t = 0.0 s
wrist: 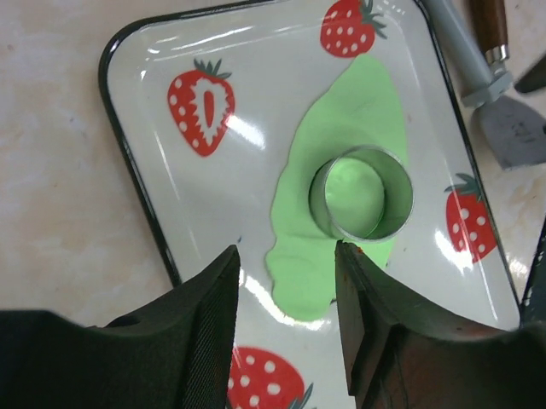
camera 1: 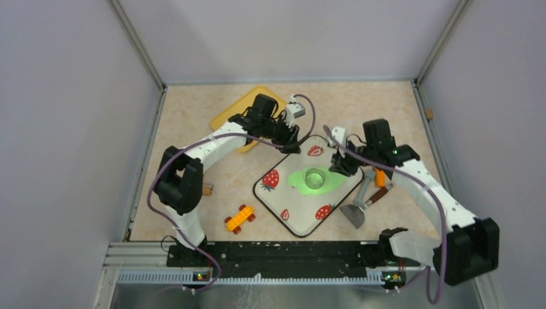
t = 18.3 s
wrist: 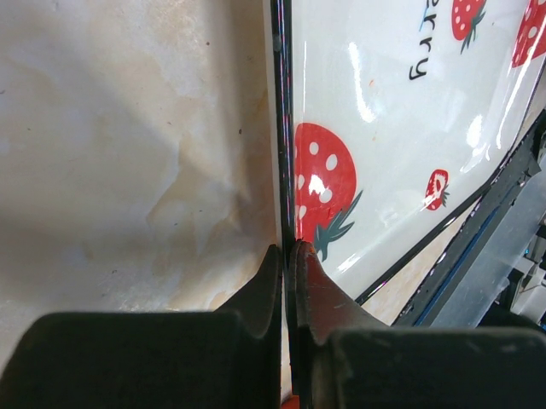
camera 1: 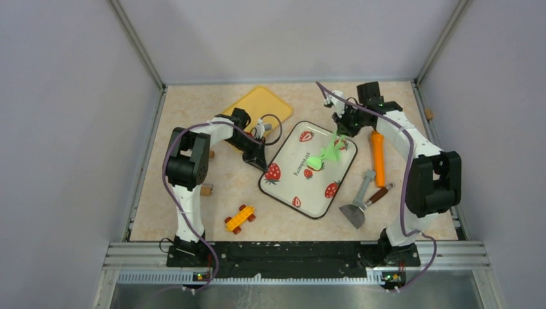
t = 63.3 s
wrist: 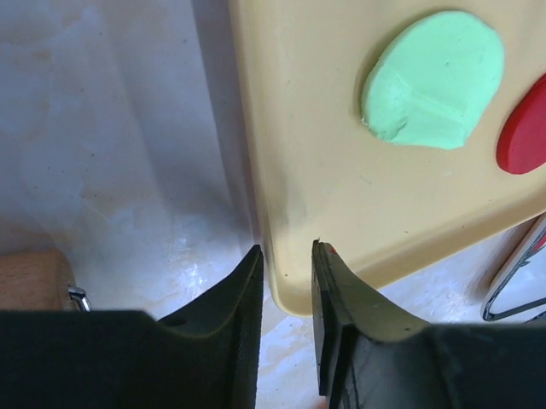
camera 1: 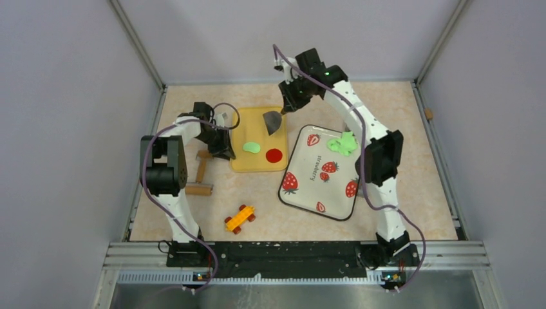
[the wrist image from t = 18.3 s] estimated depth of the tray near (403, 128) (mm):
186
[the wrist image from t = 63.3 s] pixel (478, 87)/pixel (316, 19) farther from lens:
pixel (478, 87)
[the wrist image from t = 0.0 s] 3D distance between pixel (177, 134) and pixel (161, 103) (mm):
23
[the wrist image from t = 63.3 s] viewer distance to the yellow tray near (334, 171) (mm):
152
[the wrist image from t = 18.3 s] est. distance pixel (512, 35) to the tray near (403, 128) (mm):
118
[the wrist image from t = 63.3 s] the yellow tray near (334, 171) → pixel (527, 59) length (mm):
107
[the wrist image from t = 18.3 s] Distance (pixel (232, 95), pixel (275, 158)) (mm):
27
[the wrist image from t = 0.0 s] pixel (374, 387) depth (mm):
89
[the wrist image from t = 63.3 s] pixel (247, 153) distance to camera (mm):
132
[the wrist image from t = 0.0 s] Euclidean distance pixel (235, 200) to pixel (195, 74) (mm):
92
